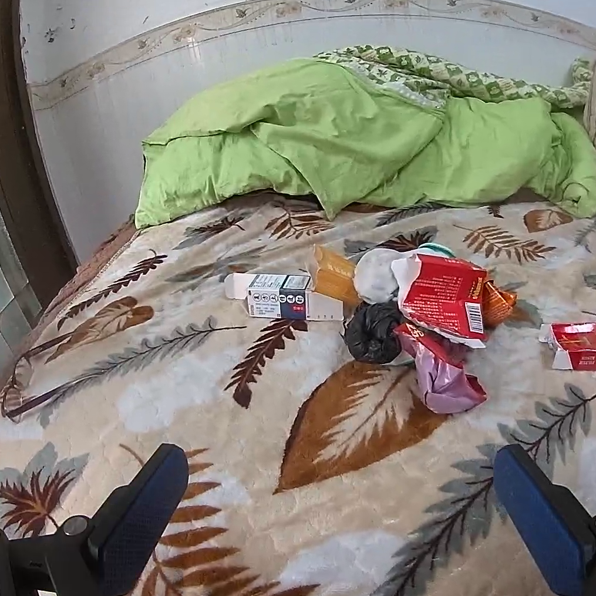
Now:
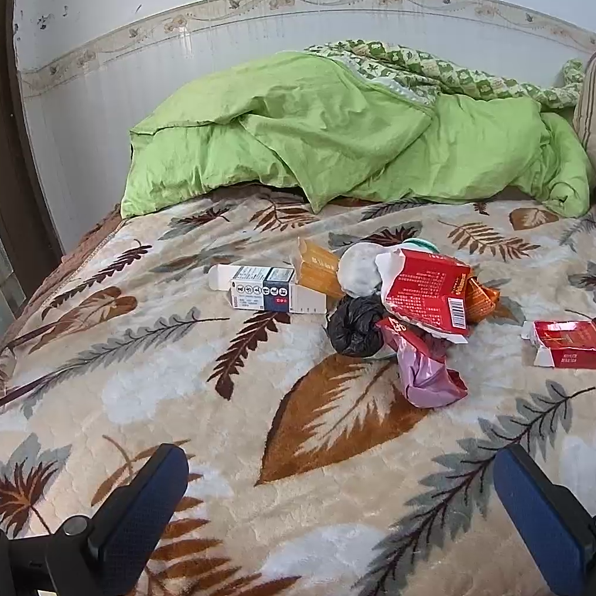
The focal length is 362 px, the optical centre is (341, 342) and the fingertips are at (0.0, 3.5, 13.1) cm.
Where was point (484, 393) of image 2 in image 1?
[503, 397]
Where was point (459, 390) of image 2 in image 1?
[478, 395]
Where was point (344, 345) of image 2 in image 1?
[362, 352]
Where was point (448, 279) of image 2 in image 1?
[464, 284]
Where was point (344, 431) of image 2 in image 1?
[363, 439]
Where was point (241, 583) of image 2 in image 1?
[259, 592]
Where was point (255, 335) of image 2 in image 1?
[272, 343]
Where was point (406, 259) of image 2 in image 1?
[422, 264]
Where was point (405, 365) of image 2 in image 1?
[423, 371]
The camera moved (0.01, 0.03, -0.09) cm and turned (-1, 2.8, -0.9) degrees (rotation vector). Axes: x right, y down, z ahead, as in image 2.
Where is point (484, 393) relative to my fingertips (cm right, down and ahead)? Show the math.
In image 1: (503, 397)
Lens distortion: too large to triangulate
Depth ≈ 28.8 cm
Right of the camera ≈ 12.1 cm
Down from the camera ≈ 4.3 cm
From the fingertips = (right, down, depth) − fingertips = (12.1, 4.3, 28.8) − (0.0, 3.5, 13.1) = (12.1, 0.8, 15.7) cm
Would closing now pinch that exact spot? no
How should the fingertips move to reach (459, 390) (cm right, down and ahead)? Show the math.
In image 1: (478, 395)
Lens distortion: small
Corrected for the turn = (478, 395) rotated by (1, -2.8, 0.9) degrees = (457, 390)
Disparity in x = 457 − 459 = -2 px, too small to triangulate
Depth ≈ 25.9 cm
Right of the camera ≈ 8.8 cm
Down from the camera ≈ 3.6 cm
From the fingertips = (right, down, depth) − fingertips = (8.8, 3.6, 25.9) − (0.0, 3.5, 13.1) = (8.8, 0.1, 12.8) cm
Would closing now pinch that exact spot? no
